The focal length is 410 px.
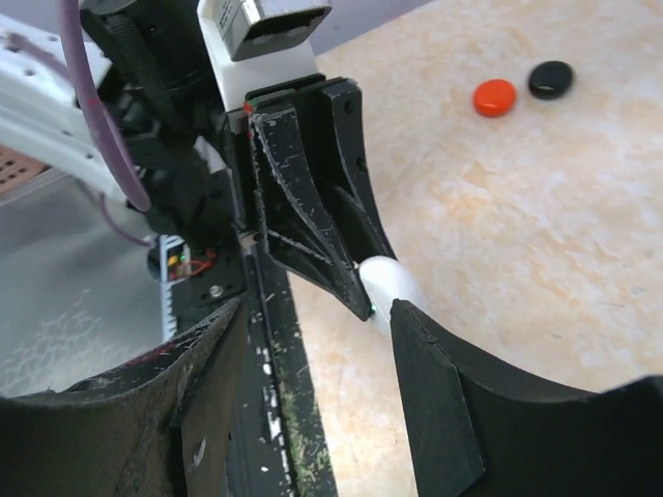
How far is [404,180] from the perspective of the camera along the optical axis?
0.483m

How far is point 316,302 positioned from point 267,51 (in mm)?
297

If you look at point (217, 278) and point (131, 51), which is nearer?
point (131, 51)

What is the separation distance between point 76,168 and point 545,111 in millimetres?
506

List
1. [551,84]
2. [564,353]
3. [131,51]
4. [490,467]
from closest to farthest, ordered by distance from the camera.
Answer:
1. [490,467]
2. [131,51]
3. [564,353]
4. [551,84]

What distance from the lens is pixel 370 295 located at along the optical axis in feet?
0.718

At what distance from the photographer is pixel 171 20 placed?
222mm

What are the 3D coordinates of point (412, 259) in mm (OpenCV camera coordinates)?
(87, 8, 435)

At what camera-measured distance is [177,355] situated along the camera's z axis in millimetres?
90

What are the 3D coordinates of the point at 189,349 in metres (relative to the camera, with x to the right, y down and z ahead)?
(-0.033, 0.023, 0.095)

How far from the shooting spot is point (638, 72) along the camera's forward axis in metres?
0.447

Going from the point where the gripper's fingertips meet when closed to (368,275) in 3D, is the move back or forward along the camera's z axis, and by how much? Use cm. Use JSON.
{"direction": "forward", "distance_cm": 6.8}

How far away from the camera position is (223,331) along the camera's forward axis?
0.113 m

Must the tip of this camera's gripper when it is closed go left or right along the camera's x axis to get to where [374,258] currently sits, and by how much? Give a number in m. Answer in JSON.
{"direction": "right", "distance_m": 0.027}

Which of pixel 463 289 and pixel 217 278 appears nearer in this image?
pixel 463 289

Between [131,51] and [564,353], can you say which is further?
[564,353]

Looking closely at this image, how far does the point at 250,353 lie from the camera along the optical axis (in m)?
0.444

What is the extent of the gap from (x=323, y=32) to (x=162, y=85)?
1.628 feet

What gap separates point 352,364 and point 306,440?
86 millimetres

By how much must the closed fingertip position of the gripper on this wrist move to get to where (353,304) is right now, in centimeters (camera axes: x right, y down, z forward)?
(1.6, 0.9, 7.6)

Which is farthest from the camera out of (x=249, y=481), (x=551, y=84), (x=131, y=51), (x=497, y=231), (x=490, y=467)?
(x=551, y=84)

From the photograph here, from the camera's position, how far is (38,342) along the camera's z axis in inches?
21.57

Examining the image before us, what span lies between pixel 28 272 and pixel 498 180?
0.685 metres

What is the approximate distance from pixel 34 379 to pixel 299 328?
0.367 m

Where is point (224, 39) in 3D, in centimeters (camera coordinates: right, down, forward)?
(-4.9, -9.8, 18.6)

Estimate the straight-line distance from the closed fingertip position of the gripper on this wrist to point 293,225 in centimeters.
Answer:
10.2

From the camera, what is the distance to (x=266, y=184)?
22.1 centimetres
